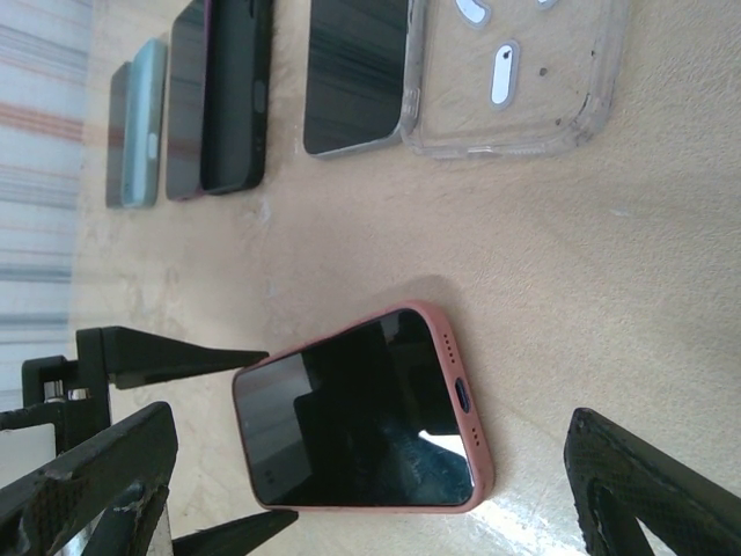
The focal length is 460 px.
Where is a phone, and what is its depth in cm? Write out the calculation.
Position in the image: (359, 419)
Opposite edges: (329, 337), (384, 510)
Span in pixels = sqrt((384 - 329)**2 + (510 - 337)**2) = 182 px
Physical span ~ 7.2 cm
Depth = focal length * physical span / span in pixels = 460 * 7.2 / 182 = 18.2 cm
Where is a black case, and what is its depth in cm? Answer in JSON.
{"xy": [240, 23], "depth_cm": 29.4}
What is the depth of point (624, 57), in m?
0.128
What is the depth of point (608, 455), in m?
0.079
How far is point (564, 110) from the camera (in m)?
0.140
